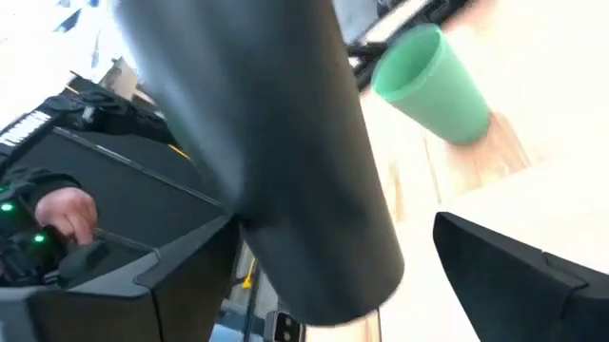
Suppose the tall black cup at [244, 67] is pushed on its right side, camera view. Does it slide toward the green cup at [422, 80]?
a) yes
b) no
b) no
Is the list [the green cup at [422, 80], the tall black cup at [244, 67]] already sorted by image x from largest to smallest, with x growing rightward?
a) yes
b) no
a) yes
